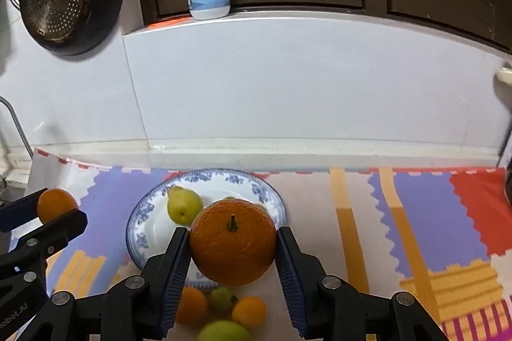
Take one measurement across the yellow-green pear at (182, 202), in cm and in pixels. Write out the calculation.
True size ≈ 4.8 cm
Edge pixels: (170, 219), (192, 190)
Size in pixels = √((192 - 170)² + (219 - 190)²) = 36 px
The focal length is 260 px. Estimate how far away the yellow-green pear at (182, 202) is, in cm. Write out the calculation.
Distance from the camera = focal length · true size / size in pixels = 260 · 4.8 / 36 = 34.7 cm
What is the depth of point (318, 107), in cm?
35.8
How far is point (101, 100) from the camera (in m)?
0.401
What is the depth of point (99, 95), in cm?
39.7
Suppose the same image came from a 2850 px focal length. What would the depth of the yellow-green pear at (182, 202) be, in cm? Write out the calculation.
Distance from the camera = focal length · true size / size in pixels = 2850 · 4.8 / 36 = 380.0 cm
